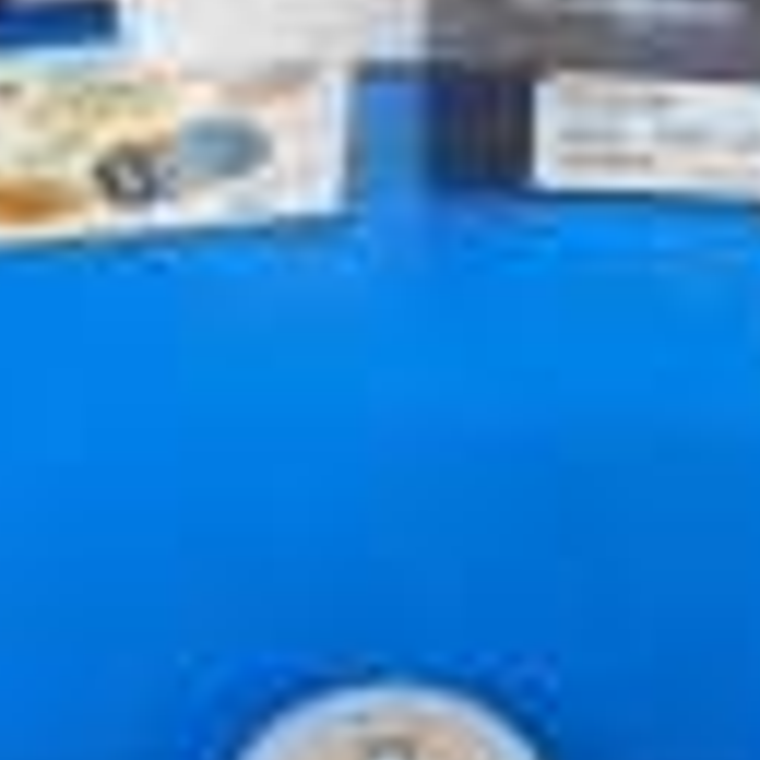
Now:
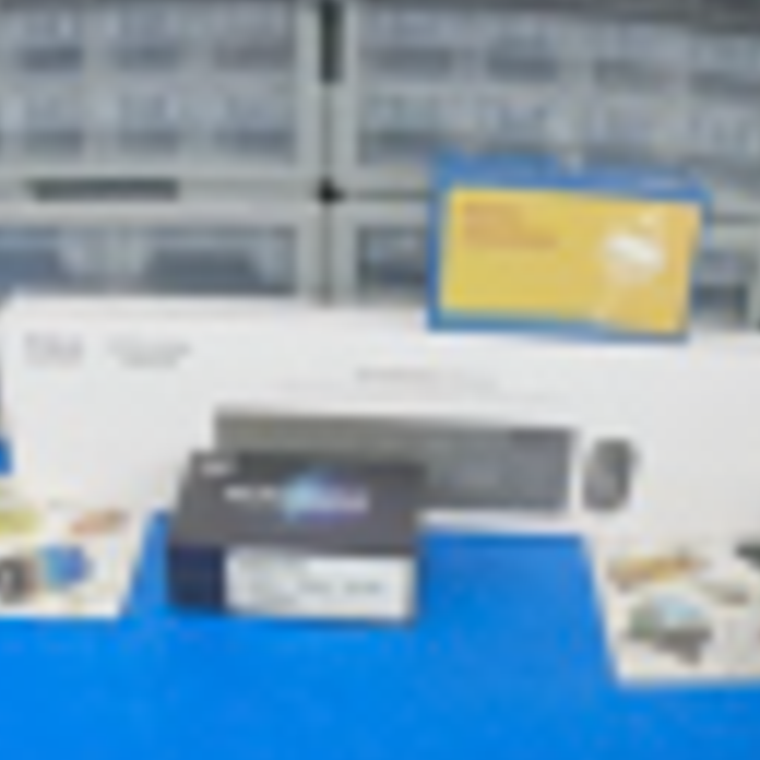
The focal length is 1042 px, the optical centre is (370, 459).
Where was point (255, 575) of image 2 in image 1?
[583, 118]
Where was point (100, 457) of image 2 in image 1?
out of view
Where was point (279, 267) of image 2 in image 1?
out of view
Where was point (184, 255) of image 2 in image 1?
out of view
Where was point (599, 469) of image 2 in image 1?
out of view
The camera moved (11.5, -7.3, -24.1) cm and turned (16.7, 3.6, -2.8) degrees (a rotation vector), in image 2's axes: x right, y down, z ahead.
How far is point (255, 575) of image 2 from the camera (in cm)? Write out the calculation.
Same point in image 1: (583, 118)
Lens distortion: too large to triangulate
Depth ≈ 57.7 cm
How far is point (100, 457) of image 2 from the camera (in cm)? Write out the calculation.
Same point in image 1: out of view, so can't triangulate
Depth ≈ 65.2 cm
